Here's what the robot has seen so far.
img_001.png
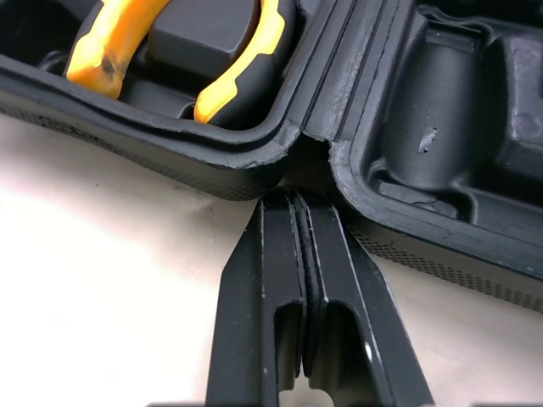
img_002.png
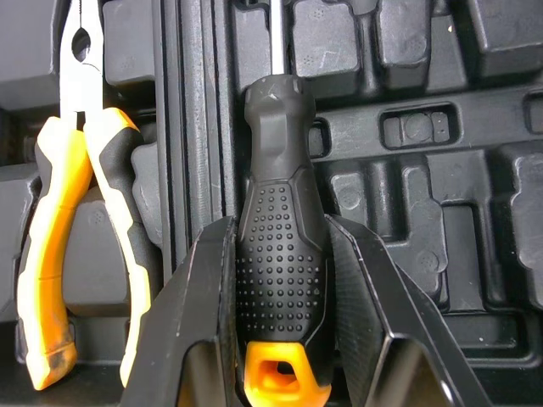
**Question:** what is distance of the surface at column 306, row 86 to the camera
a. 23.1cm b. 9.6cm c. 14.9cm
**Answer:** b

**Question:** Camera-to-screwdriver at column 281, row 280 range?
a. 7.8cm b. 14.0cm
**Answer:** a

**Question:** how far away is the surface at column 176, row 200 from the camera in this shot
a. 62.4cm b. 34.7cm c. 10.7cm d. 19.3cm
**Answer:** c

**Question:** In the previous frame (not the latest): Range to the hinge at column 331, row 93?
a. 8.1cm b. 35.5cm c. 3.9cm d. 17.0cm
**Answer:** a

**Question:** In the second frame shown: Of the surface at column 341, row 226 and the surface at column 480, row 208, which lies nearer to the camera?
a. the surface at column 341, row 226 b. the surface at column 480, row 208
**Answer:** a

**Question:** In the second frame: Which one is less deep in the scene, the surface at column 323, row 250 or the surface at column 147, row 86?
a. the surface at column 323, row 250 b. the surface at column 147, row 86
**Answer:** a

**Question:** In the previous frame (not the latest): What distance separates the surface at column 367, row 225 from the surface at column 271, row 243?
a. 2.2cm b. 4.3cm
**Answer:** a

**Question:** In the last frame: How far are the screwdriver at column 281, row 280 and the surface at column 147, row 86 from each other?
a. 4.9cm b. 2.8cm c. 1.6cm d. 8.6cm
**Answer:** d

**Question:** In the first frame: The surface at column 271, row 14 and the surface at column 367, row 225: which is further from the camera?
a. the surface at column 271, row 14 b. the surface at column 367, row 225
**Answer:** a

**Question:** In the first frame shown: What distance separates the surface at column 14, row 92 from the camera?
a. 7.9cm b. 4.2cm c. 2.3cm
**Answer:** a

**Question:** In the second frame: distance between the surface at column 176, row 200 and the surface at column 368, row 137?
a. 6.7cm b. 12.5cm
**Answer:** a

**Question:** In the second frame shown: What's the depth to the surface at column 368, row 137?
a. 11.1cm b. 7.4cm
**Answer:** a

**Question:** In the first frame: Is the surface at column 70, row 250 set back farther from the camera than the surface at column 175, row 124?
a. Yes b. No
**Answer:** a

